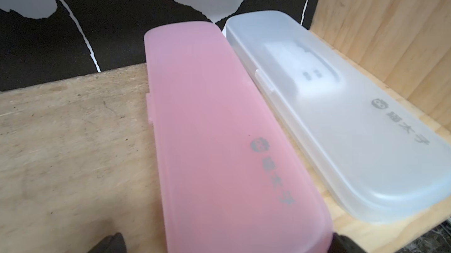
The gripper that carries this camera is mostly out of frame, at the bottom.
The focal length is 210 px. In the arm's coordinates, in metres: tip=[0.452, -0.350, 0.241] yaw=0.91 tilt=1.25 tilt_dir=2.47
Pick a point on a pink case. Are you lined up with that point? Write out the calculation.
Pink case: at (217, 152)
Going straight down, the gripper lands at: (226, 245)
Error right in the picture ≈ -0.006 m
Error up in the picture ≈ 0.039 m
Picture right, in the arm's axes = (cos(yaw), sin(yaw)) = (cos(0.91), sin(0.91)) = (0.614, 0.790)
Picture up, in the arm's axes = (-sin(yaw), cos(yaw)) = (-0.790, 0.614)
Move = error right × picture right + error up × picture up = -0.006 × (0.614, 0.790) + 0.039 × (-0.790, 0.614) = (-0.034, 0.019) m
Goal = tip + move = (0.452, -0.350) + (-0.034, 0.019) = (0.418, -0.331) m
Length of the move = √((-0.034)² + 0.019²) = 0.039 m
Lined up (within 0.02 m)? 0.039 ≥ 0.02, so no
